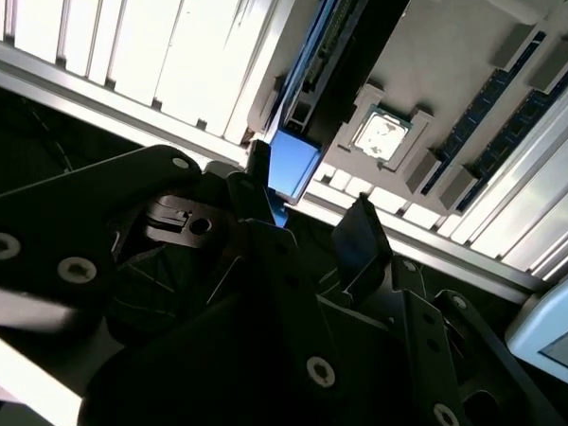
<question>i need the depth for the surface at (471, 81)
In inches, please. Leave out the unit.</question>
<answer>11.3</answer>
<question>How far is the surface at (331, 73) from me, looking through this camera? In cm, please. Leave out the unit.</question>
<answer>14.7</answer>
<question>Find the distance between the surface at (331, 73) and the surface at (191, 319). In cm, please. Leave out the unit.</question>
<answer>11.2</answer>
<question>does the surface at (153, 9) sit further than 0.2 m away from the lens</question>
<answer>Yes</answer>
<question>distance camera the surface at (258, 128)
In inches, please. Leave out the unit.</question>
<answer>12.3</answer>
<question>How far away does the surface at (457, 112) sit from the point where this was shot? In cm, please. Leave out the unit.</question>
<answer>29.9</answer>
